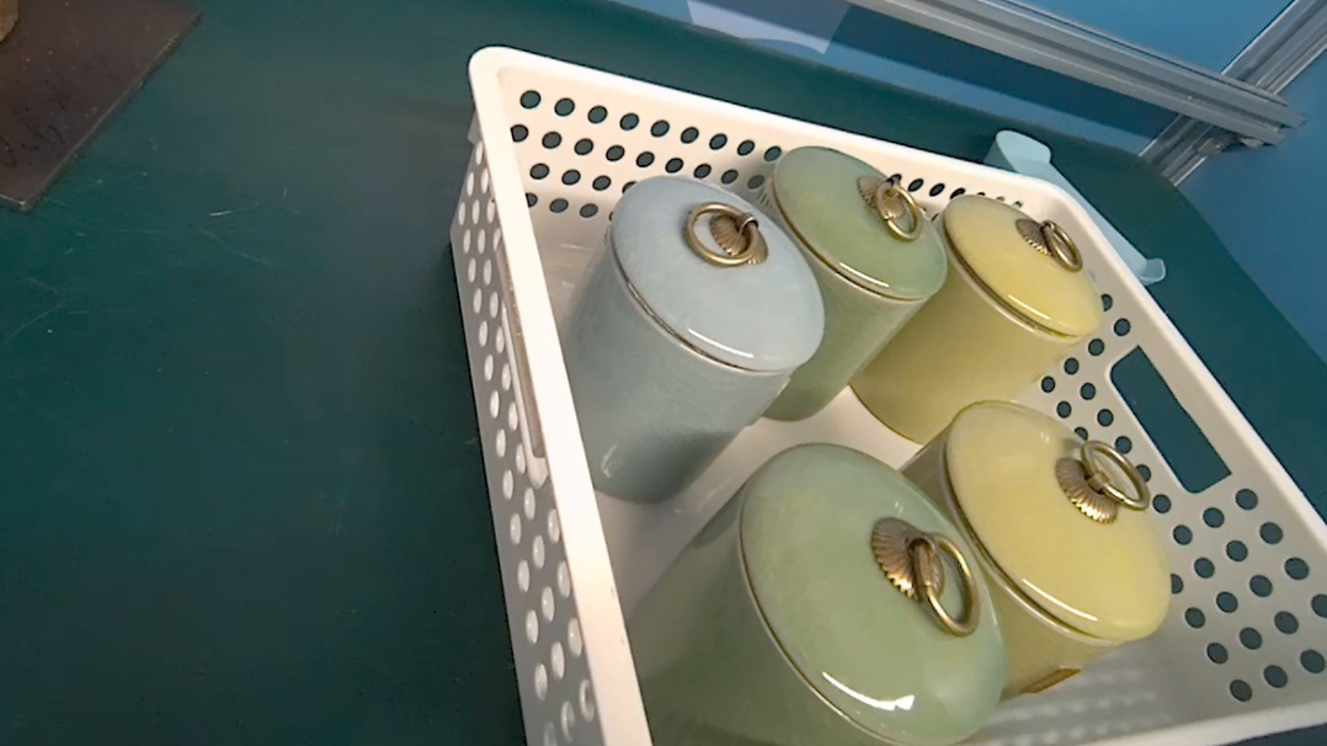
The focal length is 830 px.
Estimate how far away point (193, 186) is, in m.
0.314
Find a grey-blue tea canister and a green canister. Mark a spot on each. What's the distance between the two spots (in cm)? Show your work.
Grey-blue tea canister: pixel (694, 326), depth ≈ 24.5 cm
Green canister: pixel (817, 639), depth ≈ 19.1 cm
Difference in the image plane ≈ 6.9 cm
Depth difference = 24.5 - 19.1 = 5.4 cm
Total distance = √(difference in the image plane² + depth difference²) = √(6.9² + 5.4²) = 8.8 cm
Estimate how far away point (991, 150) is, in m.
0.578
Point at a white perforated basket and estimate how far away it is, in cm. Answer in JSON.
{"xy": [1278, 650], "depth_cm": 33.1}
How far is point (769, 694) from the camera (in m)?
0.199
